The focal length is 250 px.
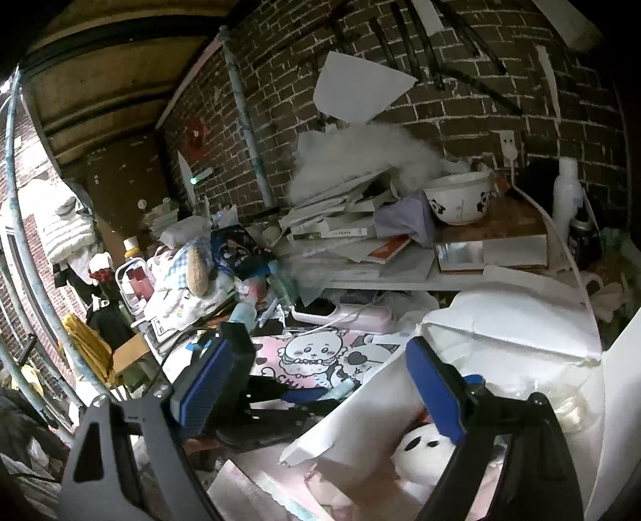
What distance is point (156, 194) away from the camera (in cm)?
143.5

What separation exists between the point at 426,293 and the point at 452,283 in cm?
5.9

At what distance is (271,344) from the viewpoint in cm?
43.0

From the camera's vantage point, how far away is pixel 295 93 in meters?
0.653

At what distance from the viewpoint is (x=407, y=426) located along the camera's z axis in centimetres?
14.5

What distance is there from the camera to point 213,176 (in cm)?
116.5

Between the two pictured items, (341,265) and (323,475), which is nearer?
(323,475)

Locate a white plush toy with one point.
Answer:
(424, 449)

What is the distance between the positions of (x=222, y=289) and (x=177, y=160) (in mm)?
1373

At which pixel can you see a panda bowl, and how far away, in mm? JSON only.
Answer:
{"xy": [456, 200], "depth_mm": 280}

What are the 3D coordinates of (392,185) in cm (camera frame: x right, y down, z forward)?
(14.8, -17.8, 47.1)

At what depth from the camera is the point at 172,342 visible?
1.565ft

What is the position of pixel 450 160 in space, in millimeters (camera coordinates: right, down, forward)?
(316, -269, 491)

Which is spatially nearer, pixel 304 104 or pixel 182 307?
pixel 182 307

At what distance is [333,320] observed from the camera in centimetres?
40.9

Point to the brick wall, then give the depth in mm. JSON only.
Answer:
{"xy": [461, 100], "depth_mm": 398}

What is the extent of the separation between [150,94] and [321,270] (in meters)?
1.457

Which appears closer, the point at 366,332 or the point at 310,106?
the point at 366,332

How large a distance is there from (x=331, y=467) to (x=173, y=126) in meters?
1.804

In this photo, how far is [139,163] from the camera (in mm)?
1289
